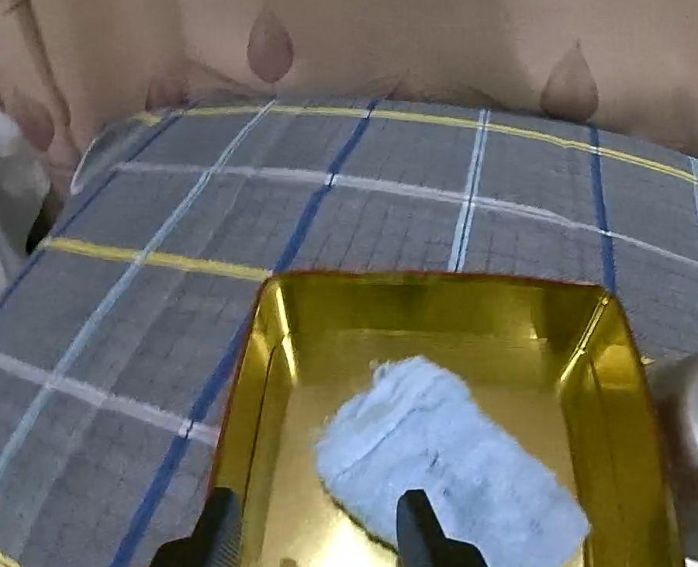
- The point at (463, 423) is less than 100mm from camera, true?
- No.
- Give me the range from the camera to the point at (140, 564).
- About 167mm.
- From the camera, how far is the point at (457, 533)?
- About 153mm.
